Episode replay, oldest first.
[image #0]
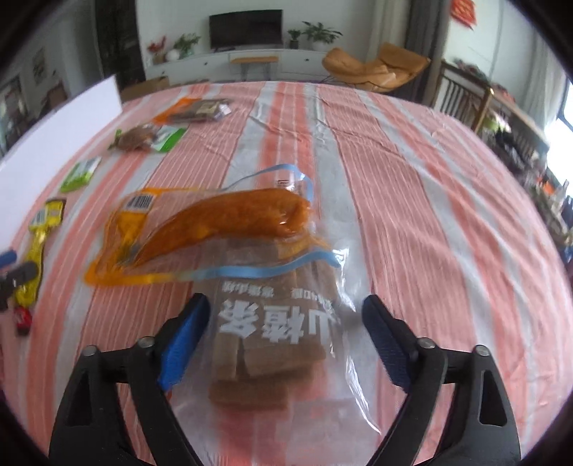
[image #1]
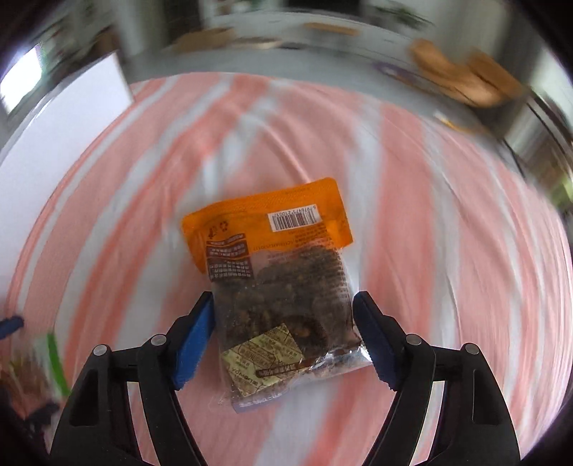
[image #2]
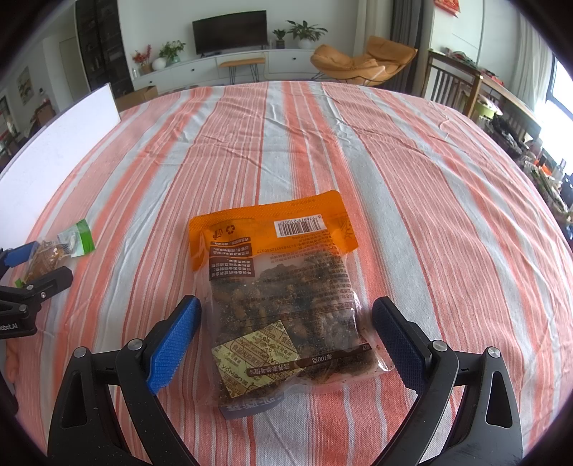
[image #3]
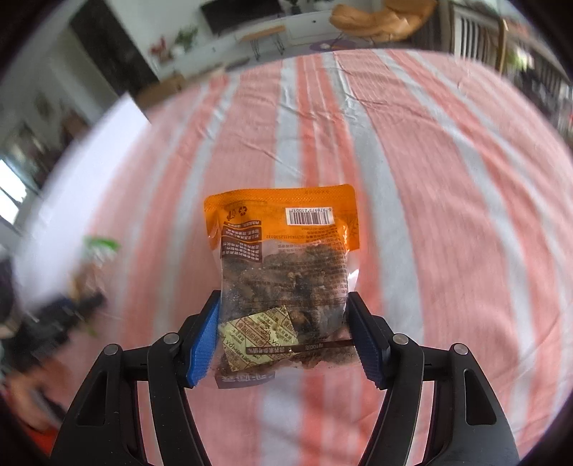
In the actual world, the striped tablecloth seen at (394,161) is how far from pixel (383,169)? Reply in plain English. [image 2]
Roughly 0.024 metres.

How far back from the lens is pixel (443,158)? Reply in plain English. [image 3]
Roughly 0.161 metres from the viewpoint.

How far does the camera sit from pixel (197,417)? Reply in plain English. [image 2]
It's roughly 0.076 metres from the lens.

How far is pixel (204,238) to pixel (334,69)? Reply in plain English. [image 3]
Just about 0.342 metres.

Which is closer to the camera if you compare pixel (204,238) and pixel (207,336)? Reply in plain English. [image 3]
Pixel (207,336) is the nearer one.

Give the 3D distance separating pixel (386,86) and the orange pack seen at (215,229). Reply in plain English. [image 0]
Estimated: 1.774 metres.

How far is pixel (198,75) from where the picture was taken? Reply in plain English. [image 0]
That's 1.981 metres.

